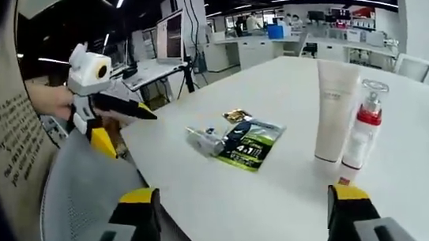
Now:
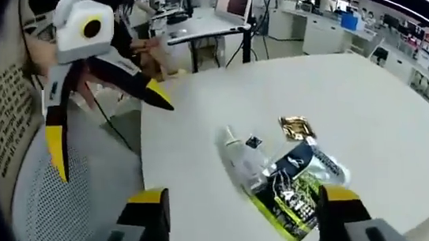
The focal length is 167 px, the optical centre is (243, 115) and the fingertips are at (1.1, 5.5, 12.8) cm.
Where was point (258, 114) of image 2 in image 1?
[208, 116]
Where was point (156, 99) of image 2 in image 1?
[146, 114]
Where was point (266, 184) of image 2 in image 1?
[223, 145]
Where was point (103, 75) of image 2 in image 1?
[104, 106]
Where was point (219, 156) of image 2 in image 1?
[188, 145]
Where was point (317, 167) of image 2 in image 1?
[256, 129]
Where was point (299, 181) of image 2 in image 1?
[245, 139]
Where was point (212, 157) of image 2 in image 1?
[183, 146]
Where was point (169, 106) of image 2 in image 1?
[154, 116]
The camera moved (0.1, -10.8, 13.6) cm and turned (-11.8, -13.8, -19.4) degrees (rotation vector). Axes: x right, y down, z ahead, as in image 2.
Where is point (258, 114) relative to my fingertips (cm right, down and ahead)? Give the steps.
Same point in image 1: (208, 116)
Lens distortion: small
With the camera's turn undone = (208, 116) rotated by (11.8, 13.8, 19.4) degrees = (255, 77)
Parallax in y = 77 - 114 = -37 px
Pixels from centre = 77 - 115 = -38 px
Depth = (focal length × move down - pixels from centre × move ahead) / parallax = (167 × (-10.8) - (-38) × 13.6) / (-37) = (-1803.6 - (-516.8)) / (-37) = -1286.8 / (-37) = 34.8 cm
Right of the camera = (x - centre x) × depth / focal length = (258 - 243) × 34.8 / 167 = 3.1 cm
Down from the camera = (y - centre y) × depth / focal length = (114 - 115) × 34.8 / 167 = -0.2 cm
From the fingertips = (right, down, depth) - fingertips = (3.1, -0.2, 34.8) - (1.1, 5.5, 12.8) = (2.0, -5.7, 22.0) cm
Between the fingers? no
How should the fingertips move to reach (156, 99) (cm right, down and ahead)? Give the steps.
Same point in image 1: (146, 114)
Lens distortion: too large to triangulate
Depth by eye ≈ 19.0 cm
Right of the camera ≈ -11.0 cm
Down from the camera ≈ -1.9 cm
From the fingertips = (right, down, depth) - fingertips = (-11.0, -1.9, 19.0) - (1.1, 5.5, 12.8) = (-12.1, -7.4, 6.2) cm
Between the fingers? no
